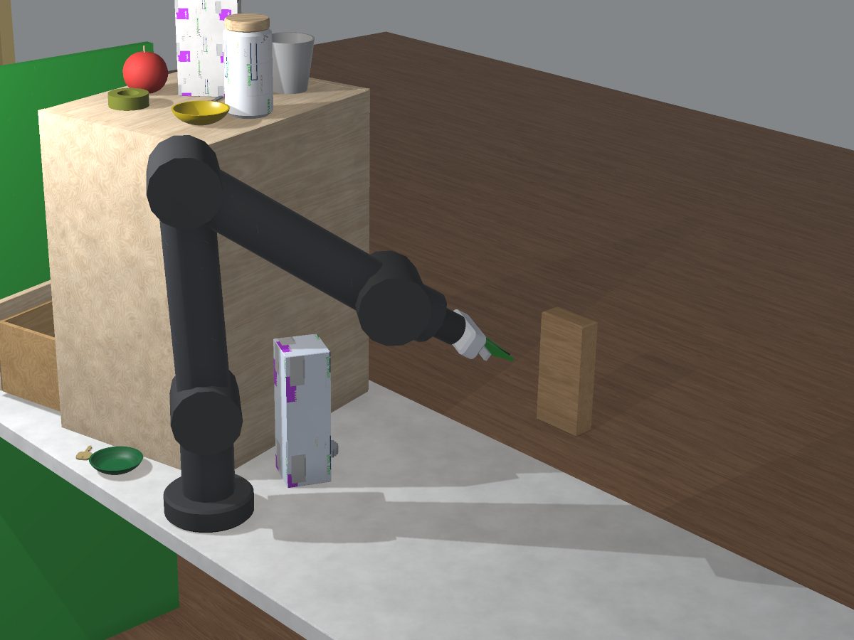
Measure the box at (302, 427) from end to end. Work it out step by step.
Actual span ≈ 22.2 cm
Opposite edges: (301, 336), (304, 485)
Span in the image = sqrt((304 - 301)^2 + (485 - 336)^2) = 149 px
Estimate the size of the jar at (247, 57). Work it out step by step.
Actual span ≈ 14.7 cm
Opposite edges: (246, 13), (249, 118)
Span in the image = sqrt((249 - 246)^2 + (118 - 13)^2) = 105 px
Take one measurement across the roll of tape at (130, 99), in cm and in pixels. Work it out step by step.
Actual span ≈ 5.7 cm
Opposite edges: (108, 99), (148, 99)
Span in the image = 148 - 108 = 40 px
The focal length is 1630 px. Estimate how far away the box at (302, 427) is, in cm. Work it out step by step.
Distance from the camera = focal length * actual span / span in the image = 1630 * 22.2 / 149 = 242.9 cm
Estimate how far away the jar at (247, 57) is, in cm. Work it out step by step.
Distance from the camera = focal length * actual span / span in the image = 1630 * 14.7 / 105 = 228.2 cm
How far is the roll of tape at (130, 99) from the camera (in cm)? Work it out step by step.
Distance from the camera = focal length * actual span / span in the image = 1630 * 5.7 / 40 = 232.3 cm
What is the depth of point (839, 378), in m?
4.607
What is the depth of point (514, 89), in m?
7.591
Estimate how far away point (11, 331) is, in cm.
258.6
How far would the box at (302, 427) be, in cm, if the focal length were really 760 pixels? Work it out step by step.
Distance from the camera = focal length * actual span / span in the image = 760 * 22.2 / 149 = 113.2 cm
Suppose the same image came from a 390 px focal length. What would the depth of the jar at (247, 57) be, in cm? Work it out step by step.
Distance from the camera = focal length * actual span / span in the image = 390 * 14.7 / 105 = 54.6 cm
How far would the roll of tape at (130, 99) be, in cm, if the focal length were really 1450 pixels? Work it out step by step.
Distance from the camera = focal length * actual span / span in the image = 1450 * 5.7 / 40 = 206.6 cm
